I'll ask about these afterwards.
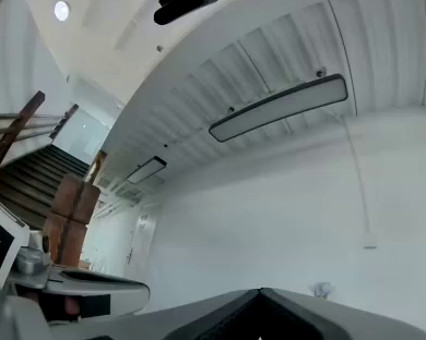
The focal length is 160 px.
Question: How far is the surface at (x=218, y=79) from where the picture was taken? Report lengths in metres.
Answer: 1.56

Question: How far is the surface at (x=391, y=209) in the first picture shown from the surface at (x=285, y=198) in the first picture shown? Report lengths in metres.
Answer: 0.88

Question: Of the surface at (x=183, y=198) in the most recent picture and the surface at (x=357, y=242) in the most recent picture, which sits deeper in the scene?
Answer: surface at (x=183, y=198) in the most recent picture

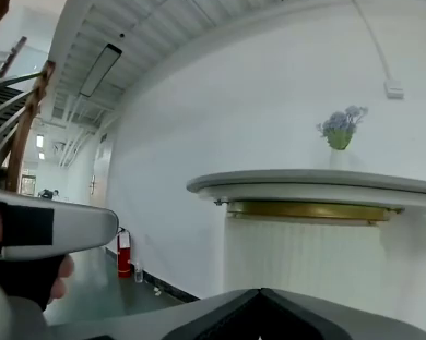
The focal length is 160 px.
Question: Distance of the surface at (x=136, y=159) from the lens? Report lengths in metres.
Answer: 1.83

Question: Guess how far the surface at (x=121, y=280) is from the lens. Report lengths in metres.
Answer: 1.32

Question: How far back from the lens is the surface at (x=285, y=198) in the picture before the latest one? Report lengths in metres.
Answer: 1.36

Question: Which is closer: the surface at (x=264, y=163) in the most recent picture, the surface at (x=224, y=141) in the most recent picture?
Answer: surface at (x=264, y=163) in the most recent picture

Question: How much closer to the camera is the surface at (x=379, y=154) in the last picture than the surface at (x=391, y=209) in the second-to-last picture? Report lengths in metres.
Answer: 0.18

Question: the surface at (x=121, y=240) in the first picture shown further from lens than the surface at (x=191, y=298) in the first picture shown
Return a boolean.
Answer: True

